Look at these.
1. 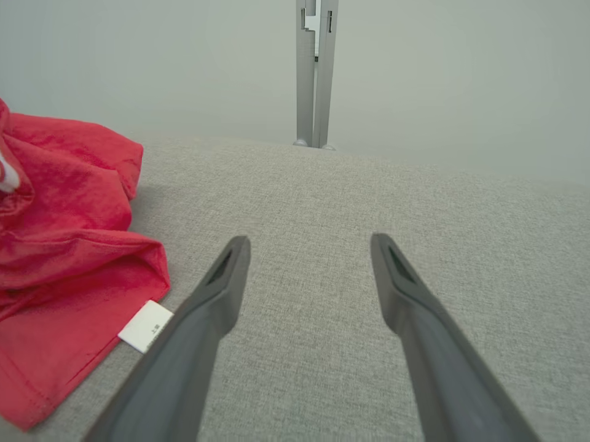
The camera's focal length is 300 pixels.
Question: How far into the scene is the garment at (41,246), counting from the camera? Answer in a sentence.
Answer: Seen from the camera, the garment at (41,246) lies at a depth of 16.6 centimetres.

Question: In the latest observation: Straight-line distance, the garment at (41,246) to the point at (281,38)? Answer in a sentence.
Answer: The Euclidean distance from the garment at (41,246) to the point at (281,38) measures 58.5 centimetres.

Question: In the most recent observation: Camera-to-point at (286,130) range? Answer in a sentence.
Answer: Looking through the camera, the point at (286,130) is about 71.1 centimetres away.

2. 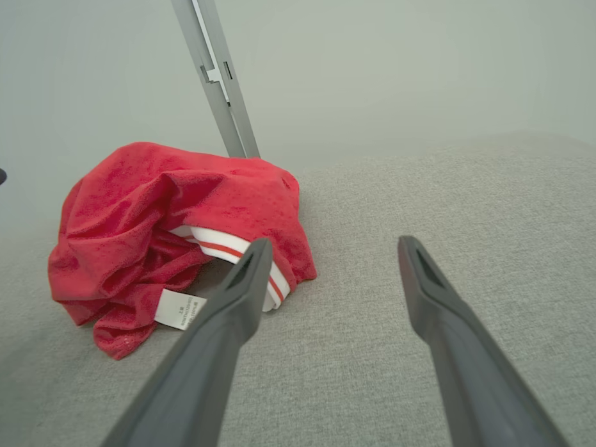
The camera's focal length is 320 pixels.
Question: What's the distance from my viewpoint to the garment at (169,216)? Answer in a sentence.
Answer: The depth of the garment at (169,216) is 23.0 centimetres.

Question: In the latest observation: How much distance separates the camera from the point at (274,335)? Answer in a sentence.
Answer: The z-distance from the camera to the point at (274,335) is 22.0 centimetres.

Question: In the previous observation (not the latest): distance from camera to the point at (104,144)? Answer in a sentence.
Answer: The distance from the camera to the point at (104,144) comes out to 23.2 centimetres.

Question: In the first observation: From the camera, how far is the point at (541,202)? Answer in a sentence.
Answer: The camera is separated from the point at (541,202) by 29.8 centimetres.

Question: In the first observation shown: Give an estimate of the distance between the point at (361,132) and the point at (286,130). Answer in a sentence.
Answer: The estimated distance from the point at (286,130) to the point at (361,132) is 17.3 centimetres.

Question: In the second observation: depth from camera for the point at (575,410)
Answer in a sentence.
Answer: The camera is separated from the point at (575,410) by 14.7 centimetres.

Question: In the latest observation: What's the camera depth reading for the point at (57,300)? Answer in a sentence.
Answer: The point at (57,300) appears at a camera distance of 23.1 centimetres.

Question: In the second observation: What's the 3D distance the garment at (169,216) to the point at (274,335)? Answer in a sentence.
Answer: distance from the garment at (169,216) to the point at (274,335) is roughly 11.1 centimetres

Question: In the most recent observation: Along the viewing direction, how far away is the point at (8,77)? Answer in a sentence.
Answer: The estimated depth of the point at (8,77) from the camera is 68.8 centimetres.

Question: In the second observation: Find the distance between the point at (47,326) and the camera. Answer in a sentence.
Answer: Looking through the camera, the point at (47,326) is about 27.8 centimetres away.

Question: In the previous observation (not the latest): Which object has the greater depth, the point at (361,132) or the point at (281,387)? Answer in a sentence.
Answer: From the camera's viewpoint, the farther of the point at (361,132) and the point at (281,387) is the point at (361,132).

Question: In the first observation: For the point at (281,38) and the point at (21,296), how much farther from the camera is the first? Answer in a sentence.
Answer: Relative to the point at (21,296), the point at (281,38) is further back by 42.2 centimetres.

